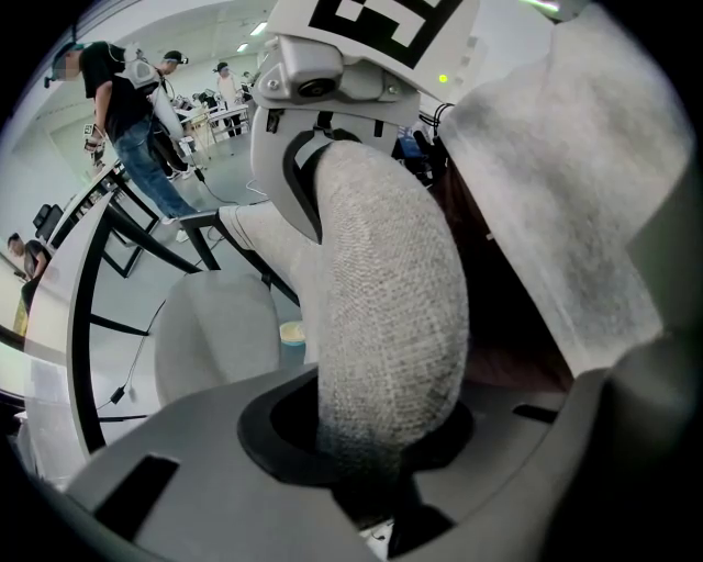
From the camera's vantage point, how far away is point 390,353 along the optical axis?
2.87 inches

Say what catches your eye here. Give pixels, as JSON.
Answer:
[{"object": "padded backrest", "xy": [385, 285]}]

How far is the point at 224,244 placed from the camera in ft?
3.339

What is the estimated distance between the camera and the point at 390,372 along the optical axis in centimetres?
7.1

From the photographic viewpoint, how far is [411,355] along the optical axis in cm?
7.1

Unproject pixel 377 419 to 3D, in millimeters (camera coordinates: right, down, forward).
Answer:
(13, 69, 67)

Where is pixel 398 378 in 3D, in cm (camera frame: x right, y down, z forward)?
(2.2, 4.6, 7.0)

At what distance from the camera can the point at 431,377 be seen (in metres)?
0.069

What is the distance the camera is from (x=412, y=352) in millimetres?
72

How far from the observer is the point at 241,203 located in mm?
1219

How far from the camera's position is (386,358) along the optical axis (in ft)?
0.238
